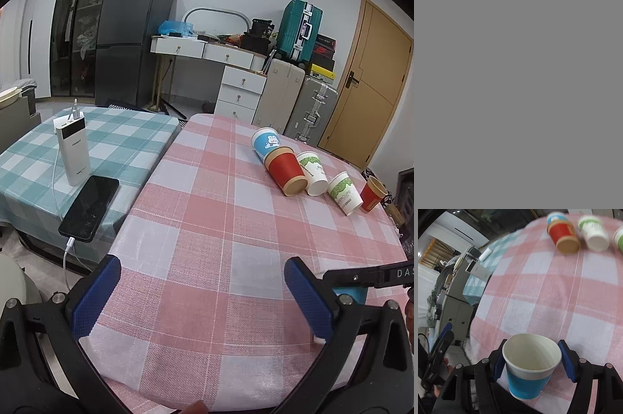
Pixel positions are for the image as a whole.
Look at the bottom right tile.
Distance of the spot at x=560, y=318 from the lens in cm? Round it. Depth: 15cm.
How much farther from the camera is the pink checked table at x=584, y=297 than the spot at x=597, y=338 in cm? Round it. About 3cm.
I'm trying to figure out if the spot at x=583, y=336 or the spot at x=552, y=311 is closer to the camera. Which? The spot at x=583, y=336 is nearer.
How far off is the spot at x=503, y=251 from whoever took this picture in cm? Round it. About 57cm from the camera.
